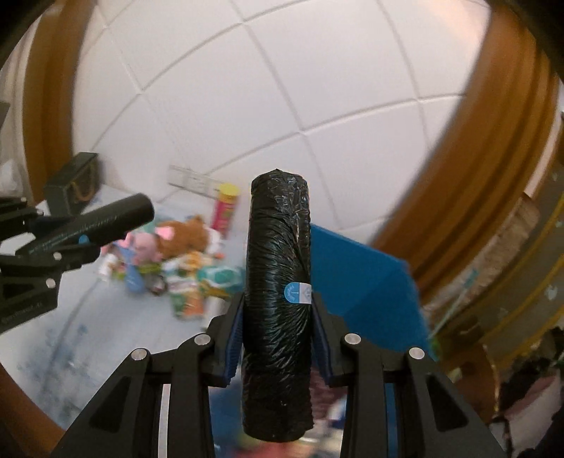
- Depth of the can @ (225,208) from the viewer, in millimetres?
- 684mm.
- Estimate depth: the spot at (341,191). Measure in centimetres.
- 73.8cm.
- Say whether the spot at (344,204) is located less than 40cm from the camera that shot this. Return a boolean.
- False
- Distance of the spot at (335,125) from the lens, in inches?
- 23.3in.
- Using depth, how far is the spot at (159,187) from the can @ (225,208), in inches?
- 13.4in.
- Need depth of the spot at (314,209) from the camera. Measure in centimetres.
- 79.6cm.
